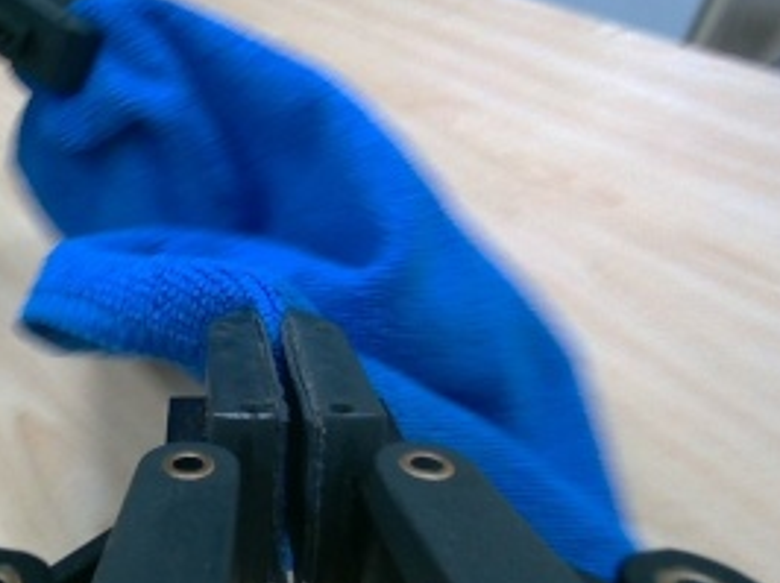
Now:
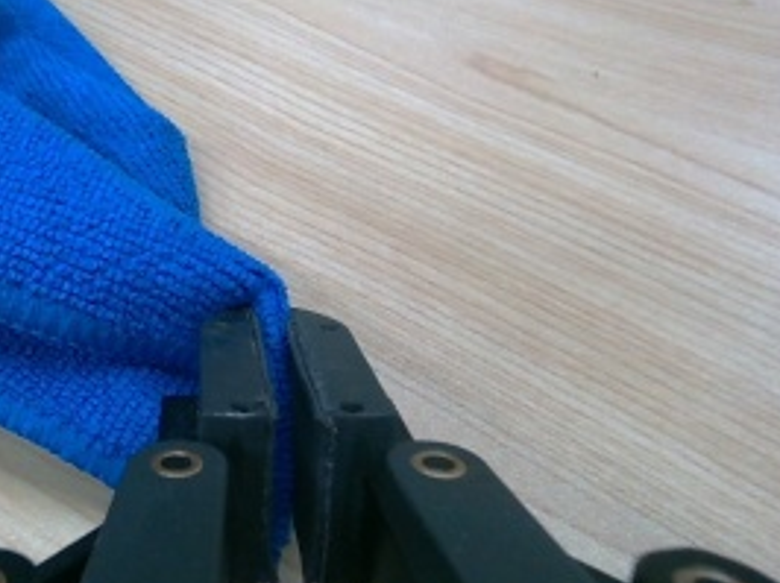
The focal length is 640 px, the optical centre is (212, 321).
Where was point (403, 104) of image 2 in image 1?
[769, 422]
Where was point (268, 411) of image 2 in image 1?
on the gripper
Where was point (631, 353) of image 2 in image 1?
out of view
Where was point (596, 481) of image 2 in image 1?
out of view
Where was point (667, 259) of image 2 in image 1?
out of view
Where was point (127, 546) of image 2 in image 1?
on the gripper
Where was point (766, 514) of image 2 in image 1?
out of view
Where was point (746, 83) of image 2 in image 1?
out of view
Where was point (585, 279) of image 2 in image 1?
out of view
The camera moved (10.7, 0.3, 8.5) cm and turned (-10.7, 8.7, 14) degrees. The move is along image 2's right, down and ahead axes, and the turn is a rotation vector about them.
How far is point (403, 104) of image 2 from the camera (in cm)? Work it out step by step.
Match in image 1: (769, 422)
Lens distortion: small
Corrected for the turn = (769, 422) rotated by (10.7, -8.7, -14) degrees = (614, 186)
Shift in x = 614 - 403 = 211 px
Pixels from centre = 614 - 212 = 402 px
Depth = (focal length · move right - pixels from centre · move ahead) / shift = (640 · 10.7 - 402 · 8.5) / 211 = (6848 - 3417) / 211 = 3431 / 211 = 16.3 cm
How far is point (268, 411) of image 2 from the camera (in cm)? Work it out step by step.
Match in image 1: it moves with the camera, so can't triangulate
Estimated depth ≈ 7.4 cm
